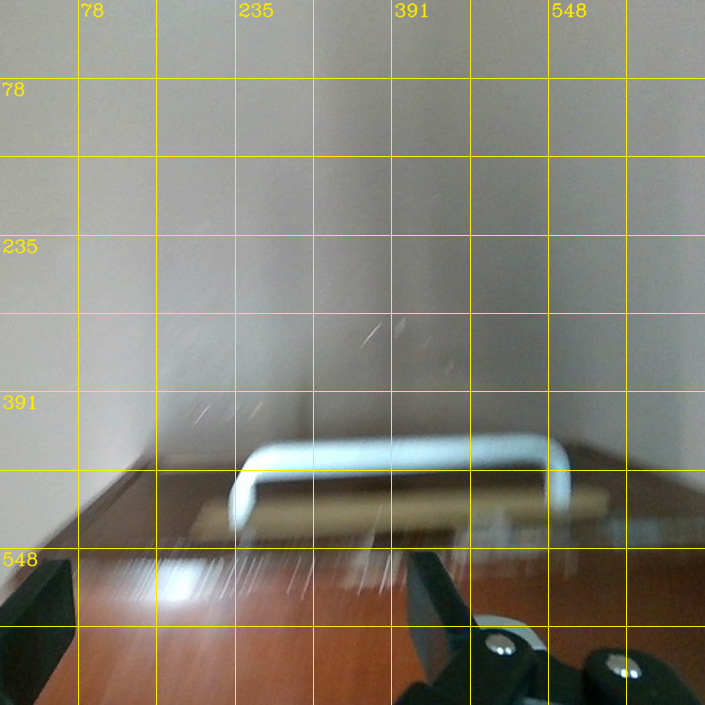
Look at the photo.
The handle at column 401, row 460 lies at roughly 29.9 centimeters from the camera.
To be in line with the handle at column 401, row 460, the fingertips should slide 7.4 centimeters to the right.
